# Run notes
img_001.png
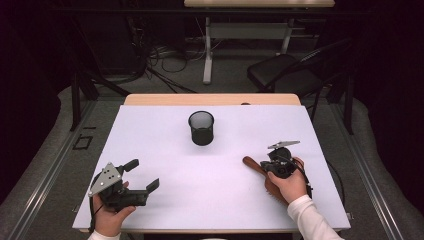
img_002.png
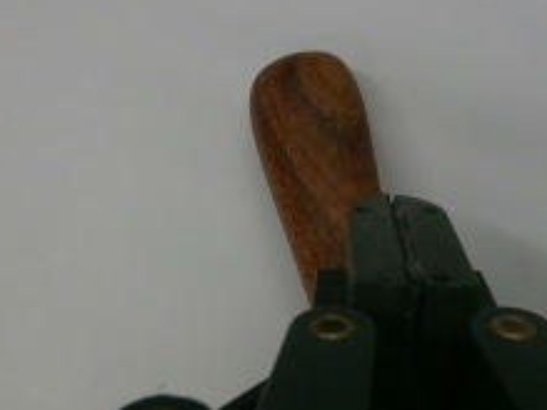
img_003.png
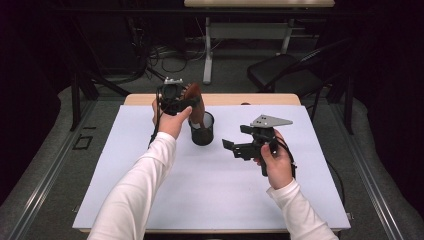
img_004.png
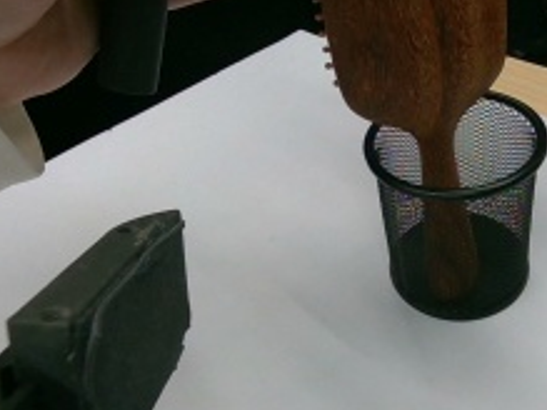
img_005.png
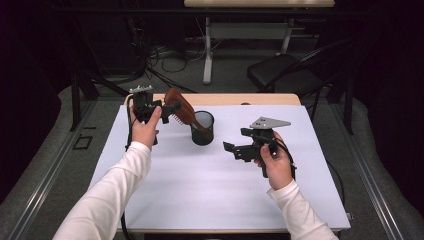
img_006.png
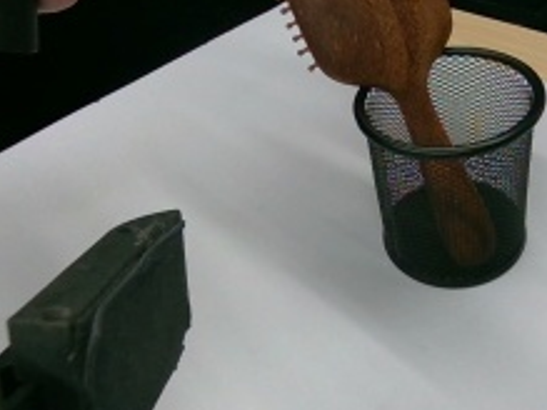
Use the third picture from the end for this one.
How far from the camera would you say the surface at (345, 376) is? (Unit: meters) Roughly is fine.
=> 0.29 m.
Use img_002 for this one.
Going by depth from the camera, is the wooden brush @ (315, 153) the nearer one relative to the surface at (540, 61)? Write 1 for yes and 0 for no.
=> 1
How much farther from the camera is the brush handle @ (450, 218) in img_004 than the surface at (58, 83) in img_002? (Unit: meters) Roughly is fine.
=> 0.06 m.
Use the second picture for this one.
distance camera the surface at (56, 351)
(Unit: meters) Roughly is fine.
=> 0.15 m.
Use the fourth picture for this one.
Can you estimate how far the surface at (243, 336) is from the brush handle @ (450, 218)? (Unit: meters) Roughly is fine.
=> 0.15 m.
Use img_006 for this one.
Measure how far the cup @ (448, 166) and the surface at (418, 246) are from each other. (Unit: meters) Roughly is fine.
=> 0.06 m.
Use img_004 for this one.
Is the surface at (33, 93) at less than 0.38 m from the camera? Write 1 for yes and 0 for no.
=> 1
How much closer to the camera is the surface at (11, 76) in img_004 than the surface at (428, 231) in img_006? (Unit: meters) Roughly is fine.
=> 0.06 m.
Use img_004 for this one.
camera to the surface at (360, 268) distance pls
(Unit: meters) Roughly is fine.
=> 0.34 m.
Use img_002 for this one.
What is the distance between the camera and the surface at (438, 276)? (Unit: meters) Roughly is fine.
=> 0.07 m.
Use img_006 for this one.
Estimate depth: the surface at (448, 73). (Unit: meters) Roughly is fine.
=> 0.28 m.
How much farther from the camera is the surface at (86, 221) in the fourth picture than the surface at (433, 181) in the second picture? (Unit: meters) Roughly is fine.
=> 0.31 m.
